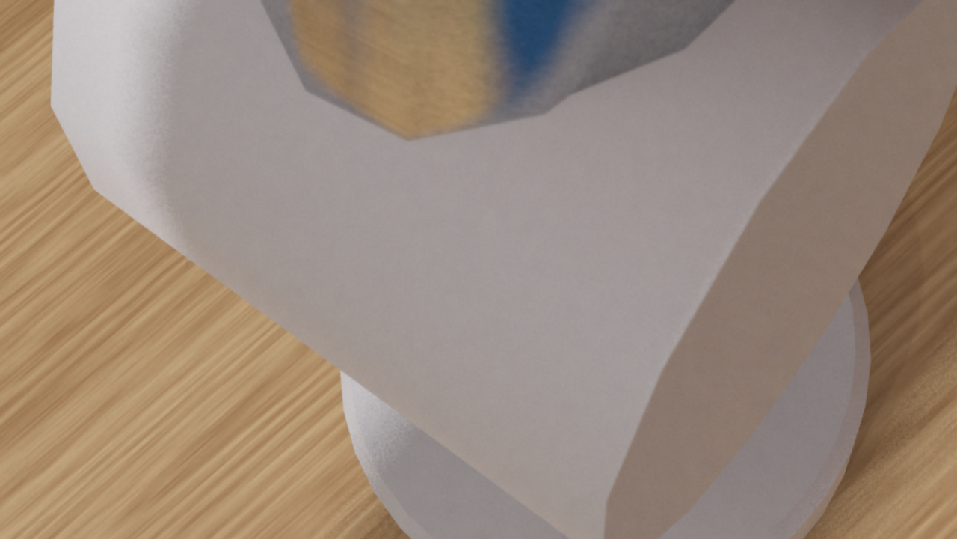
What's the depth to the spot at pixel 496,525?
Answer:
It's about 32.5 centimeters away.
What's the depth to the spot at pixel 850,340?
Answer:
It's about 32.5 centimeters away.
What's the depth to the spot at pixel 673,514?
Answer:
It's about 22.5 centimeters away.
